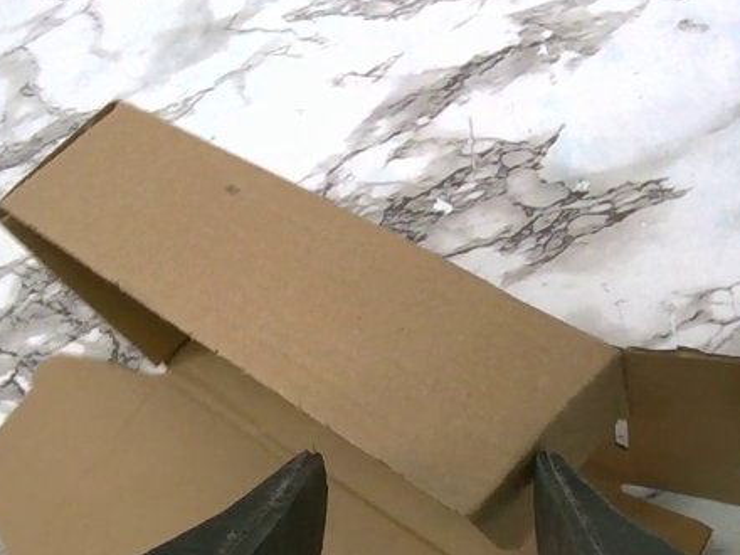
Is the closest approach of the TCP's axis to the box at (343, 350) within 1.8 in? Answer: Yes
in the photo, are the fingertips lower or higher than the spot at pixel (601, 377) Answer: The fingertips are lower in the photo.
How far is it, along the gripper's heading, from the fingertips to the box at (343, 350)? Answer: Roughly 1 in ahead of the tips.
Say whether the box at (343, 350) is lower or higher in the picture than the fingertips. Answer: The box at (343, 350) is higher in the picture.
